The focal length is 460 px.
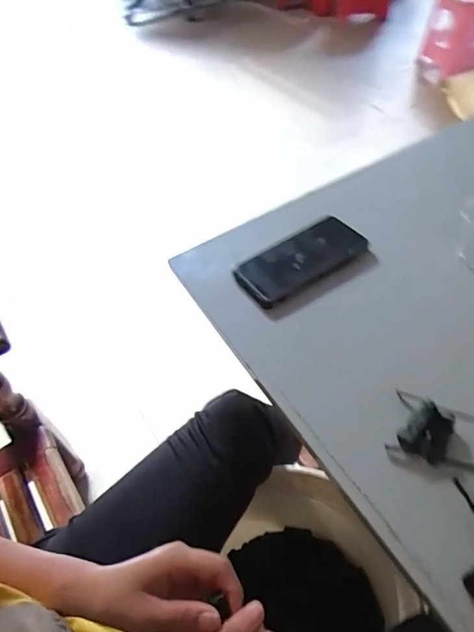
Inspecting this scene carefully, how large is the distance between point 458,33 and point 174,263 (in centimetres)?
248.7

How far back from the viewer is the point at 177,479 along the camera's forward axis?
57.1cm

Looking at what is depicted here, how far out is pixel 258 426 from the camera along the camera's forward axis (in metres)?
0.628

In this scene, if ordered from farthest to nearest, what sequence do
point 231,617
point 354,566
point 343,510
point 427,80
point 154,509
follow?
point 427,80
point 354,566
point 343,510
point 154,509
point 231,617

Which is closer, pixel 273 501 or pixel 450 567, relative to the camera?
pixel 450 567

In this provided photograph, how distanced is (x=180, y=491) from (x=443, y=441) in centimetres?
31.7

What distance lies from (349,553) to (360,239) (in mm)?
531

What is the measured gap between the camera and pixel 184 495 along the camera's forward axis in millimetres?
565

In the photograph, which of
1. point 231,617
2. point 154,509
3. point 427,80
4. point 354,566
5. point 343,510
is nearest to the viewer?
point 231,617

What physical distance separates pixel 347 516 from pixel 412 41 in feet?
8.535

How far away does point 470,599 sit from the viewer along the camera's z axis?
34.2 cm

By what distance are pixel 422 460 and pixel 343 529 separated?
365 mm

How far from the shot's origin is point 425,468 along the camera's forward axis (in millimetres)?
411

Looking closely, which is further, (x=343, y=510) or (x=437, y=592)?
(x=343, y=510)

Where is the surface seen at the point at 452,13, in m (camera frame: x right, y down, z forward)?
(1.038, -1.453, 2.194)

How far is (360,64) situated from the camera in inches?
100.43

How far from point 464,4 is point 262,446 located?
250.0 cm

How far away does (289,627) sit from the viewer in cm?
72.1

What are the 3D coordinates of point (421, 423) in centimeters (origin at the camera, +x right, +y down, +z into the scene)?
(16.9, 9.8, 41.8)

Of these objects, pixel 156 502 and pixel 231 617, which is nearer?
pixel 231 617

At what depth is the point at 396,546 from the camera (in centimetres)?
37.3

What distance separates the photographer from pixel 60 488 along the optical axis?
0.690 m

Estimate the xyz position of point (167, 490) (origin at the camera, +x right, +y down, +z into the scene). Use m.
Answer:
(-0.087, 0.217, 0.569)
